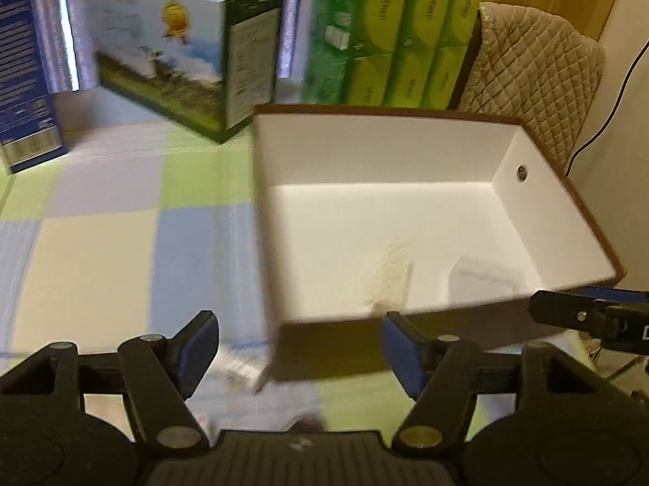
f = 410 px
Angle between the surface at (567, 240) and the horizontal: 88 deg
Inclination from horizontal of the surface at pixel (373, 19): 87 deg
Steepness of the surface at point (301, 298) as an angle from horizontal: 2 deg
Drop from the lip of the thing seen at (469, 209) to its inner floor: 4.5 in
